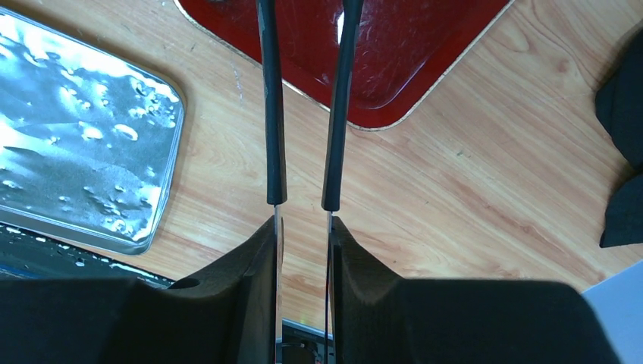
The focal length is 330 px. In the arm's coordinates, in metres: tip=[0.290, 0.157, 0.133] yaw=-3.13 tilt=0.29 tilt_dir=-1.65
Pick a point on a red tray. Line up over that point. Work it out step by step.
Red tray: pixel (424, 67)
Going straight down, the gripper lands at: (307, 122)
Offset right in the image ≈ 0.078 m
Offset up in the image ≈ 0.042 m
Image right, in the arm's axes = (cos(yaw), sin(yaw)) = (cos(-3.13), sin(-3.13)) = (-1.000, -0.012)
Image up, in the arm's axes = (-sin(yaw), cos(yaw)) = (0.012, -1.000)
Move = offset right · image right + offset up · image up = 0.078 · (-1.000, -0.012) + 0.042 · (0.012, -1.000) = (-0.077, -0.043) m
Target = tip + move = (0.290, 0.157) + (-0.077, -0.043) = (0.213, 0.114) m
Length of the move = √((-0.077)² + (-0.043)²) = 0.088 m
Lined up before the move (within 0.02 m)? 0.088 ≥ 0.02, so no
